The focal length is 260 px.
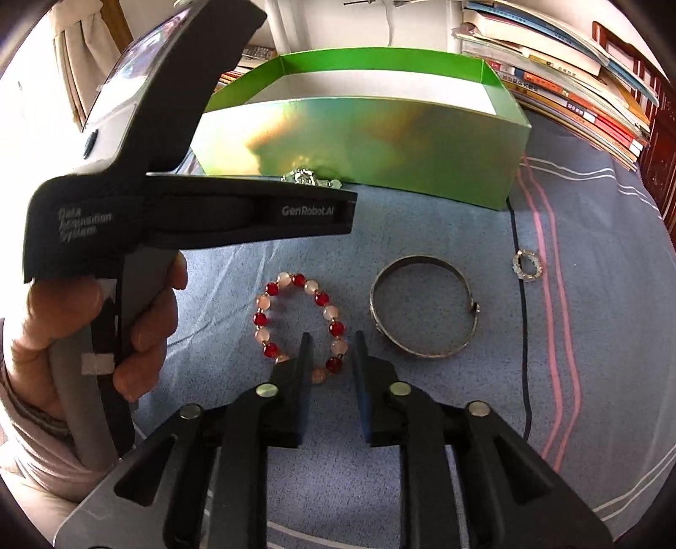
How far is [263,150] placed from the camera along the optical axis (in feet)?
0.61

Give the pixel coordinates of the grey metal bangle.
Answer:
[424, 308]

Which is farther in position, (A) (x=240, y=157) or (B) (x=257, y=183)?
(A) (x=240, y=157)

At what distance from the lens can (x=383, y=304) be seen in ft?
0.46

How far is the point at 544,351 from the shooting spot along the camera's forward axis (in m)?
0.11

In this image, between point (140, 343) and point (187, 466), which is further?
point (140, 343)

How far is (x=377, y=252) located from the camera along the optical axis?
15.8 cm

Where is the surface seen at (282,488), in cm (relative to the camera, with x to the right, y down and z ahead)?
(-2.5, 10.5, 9.3)

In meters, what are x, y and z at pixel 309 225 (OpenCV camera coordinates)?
(-0.010, -0.019, 0.099)

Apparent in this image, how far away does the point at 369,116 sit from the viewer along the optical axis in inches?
5.32

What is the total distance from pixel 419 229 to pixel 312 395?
11.9 cm

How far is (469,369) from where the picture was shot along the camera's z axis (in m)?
0.11

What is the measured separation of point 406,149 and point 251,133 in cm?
11.6

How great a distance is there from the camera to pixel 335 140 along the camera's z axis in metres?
0.16

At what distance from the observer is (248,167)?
0.21m

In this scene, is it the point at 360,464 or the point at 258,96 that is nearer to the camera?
the point at 360,464

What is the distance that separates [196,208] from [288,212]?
3.5cm

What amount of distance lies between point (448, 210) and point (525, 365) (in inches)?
4.49
